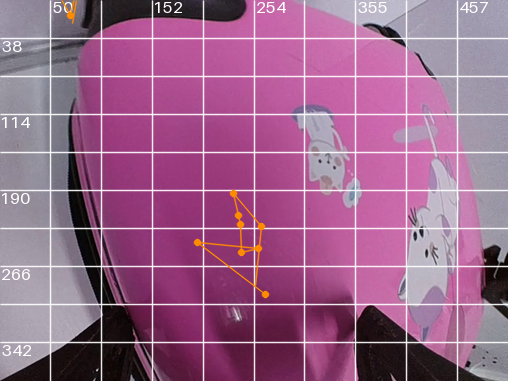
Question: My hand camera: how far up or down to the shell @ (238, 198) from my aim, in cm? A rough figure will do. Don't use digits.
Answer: four centimetres up

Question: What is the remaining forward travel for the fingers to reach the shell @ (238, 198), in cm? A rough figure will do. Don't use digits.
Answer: two centimetres

